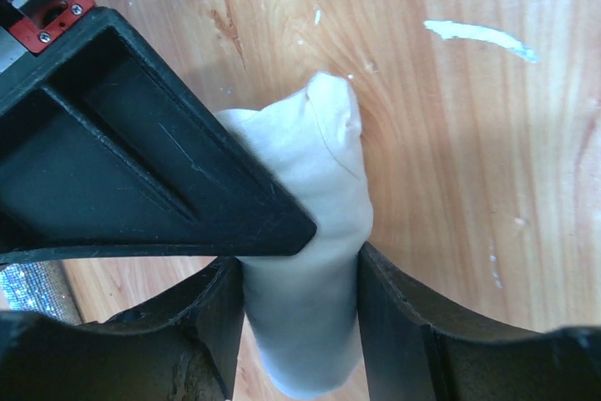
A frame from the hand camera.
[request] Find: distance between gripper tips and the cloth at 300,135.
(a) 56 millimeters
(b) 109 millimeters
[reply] (a)
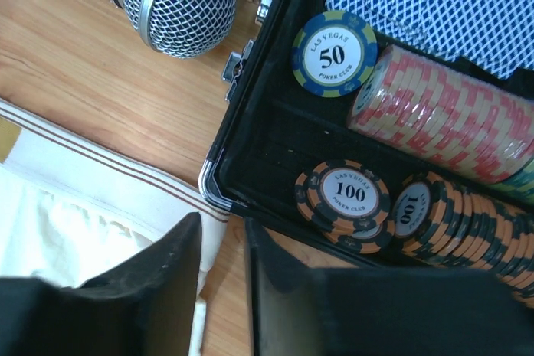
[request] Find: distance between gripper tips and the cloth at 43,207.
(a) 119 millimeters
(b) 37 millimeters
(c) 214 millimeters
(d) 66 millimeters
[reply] (a)
